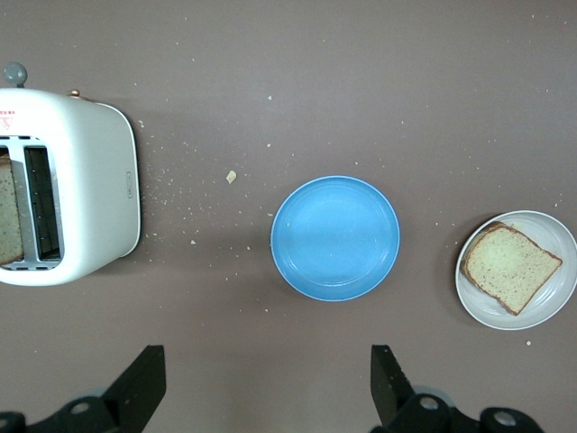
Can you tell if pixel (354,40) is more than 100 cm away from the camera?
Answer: no
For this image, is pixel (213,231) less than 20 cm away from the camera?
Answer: no
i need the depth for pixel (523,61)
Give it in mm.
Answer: Looks like 516 mm.
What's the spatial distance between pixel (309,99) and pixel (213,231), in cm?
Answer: Best guess: 25 cm.
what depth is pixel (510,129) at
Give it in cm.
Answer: Roughly 53 cm from the viewpoint.
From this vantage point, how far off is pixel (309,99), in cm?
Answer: About 52 cm from the camera.
